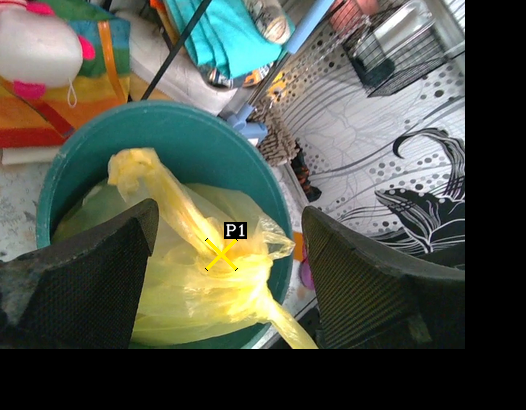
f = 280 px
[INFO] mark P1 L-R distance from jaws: left: 0.5 centimetres
